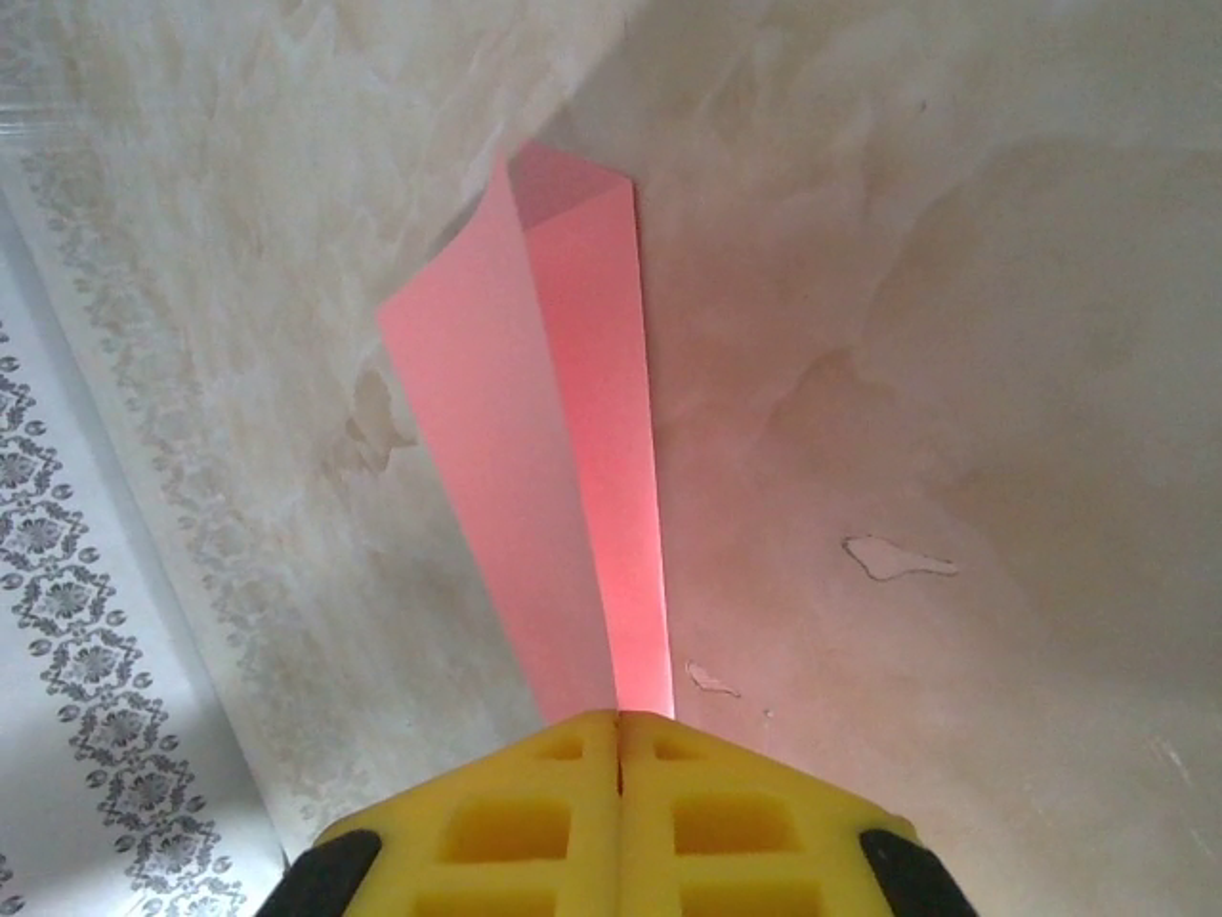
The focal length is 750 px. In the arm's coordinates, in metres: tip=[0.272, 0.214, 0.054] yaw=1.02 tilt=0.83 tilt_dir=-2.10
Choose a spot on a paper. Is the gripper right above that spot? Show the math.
Paper: pixel (575, 440)
Going straight down, the gripper lands at: (819, 602)
Gap right in the image ≈ -0.048 m
Gap up in the image ≈ 0.015 m
Image right, in the arm's axes = (cos(yaw), sin(yaw)) = (cos(1.02), sin(1.02)) = (0.523, 0.852)
Image up, in the arm's axes = (-sin(yaw), cos(yaw)) = (-0.852, 0.523)
Move = gap right × image right + gap up × image up = -0.048 × (0.523, 0.852) + 0.015 × (-0.852, 0.523) = (-0.038, -0.033) m
Target = tip + move = (0.272, 0.214) + (-0.038, -0.033) = (0.234, 0.181) m
Length of the move = √((-0.038)² + (-0.033)²) = 0.050 m
Lined up (within 0.02 m)? 0.050 ≥ 0.02, so no
